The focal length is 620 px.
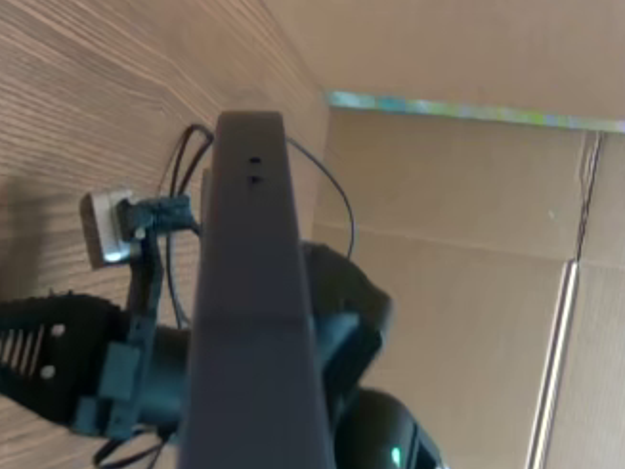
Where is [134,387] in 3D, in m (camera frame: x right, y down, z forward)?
(-0.084, 0.072, 0.284)

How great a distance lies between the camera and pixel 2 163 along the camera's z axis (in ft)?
1.096

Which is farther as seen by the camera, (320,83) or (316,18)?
(320,83)

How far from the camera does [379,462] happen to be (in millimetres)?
324

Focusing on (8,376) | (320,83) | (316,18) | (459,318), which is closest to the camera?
(8,376)

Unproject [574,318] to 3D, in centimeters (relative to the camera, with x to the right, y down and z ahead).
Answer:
(43.2, 14.2, 106.9)

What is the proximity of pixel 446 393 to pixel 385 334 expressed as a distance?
0.837 m

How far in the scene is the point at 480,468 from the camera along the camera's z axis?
3.540 feet

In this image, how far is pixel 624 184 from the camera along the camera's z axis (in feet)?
3.511

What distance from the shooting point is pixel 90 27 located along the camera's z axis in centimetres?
40.2

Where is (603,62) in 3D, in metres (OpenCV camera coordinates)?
(0.353, -0.209, 0.812)

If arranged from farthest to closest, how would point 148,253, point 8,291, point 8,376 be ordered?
point 8,291 → point 148,253 → point 8,376

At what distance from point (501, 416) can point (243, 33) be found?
773 mm

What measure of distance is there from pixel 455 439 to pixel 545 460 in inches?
5.80

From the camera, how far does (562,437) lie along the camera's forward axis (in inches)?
41.62

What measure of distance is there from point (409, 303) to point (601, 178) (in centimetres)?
37.2

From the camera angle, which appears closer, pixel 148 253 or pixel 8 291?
pixel 148 253

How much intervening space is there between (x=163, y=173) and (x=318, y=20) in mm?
342

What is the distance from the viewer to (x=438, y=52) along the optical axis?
84.3cm

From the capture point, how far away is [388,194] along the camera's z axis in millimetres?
1148

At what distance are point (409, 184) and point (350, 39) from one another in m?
0.376

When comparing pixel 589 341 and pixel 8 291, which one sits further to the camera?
pixel 589 341

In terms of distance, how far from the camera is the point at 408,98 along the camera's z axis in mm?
1099
